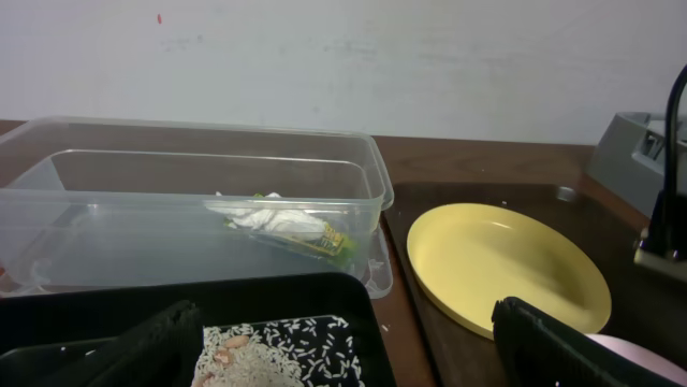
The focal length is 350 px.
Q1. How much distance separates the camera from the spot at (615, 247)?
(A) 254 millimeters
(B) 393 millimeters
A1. (B) 393 millimeters

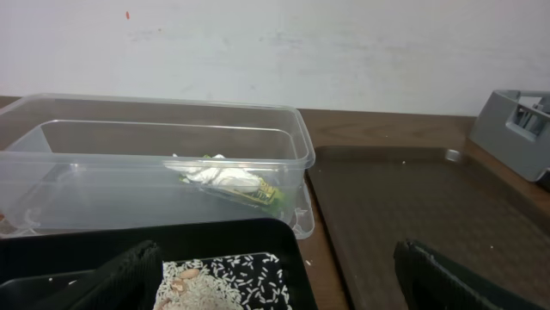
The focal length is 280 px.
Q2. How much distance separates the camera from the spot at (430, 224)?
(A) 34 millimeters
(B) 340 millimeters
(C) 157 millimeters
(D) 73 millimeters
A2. (B) 340 millimeters

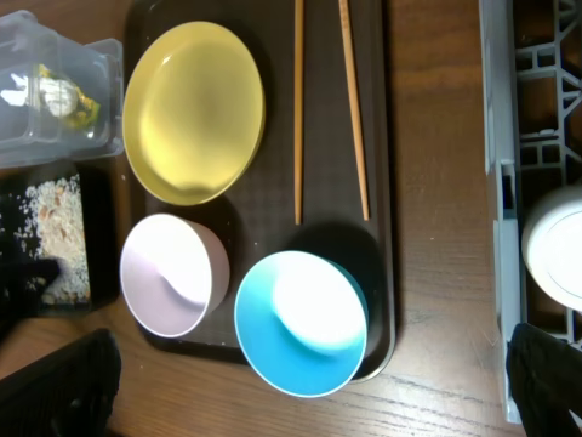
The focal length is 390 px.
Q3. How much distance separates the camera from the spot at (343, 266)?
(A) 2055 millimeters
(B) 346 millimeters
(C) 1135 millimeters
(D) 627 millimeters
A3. (B) 346 millimeters

